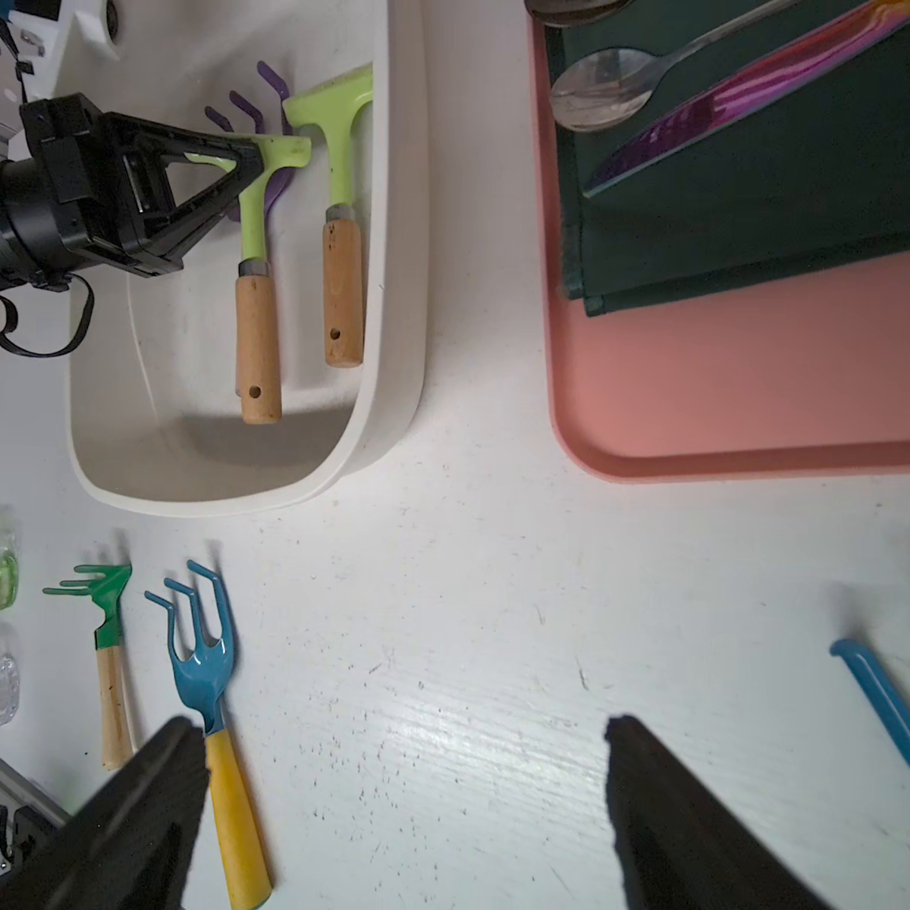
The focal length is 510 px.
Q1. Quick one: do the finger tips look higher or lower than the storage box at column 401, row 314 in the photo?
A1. lower

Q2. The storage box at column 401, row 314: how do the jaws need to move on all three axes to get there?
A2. right: 0.0 cm; up: 3.4 cm; forward: 17.7 cm

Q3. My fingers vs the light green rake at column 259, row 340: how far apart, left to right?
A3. left: 8.4 cm

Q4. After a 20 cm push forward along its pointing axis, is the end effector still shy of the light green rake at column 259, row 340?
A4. yes

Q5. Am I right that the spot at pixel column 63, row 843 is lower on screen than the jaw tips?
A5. yes

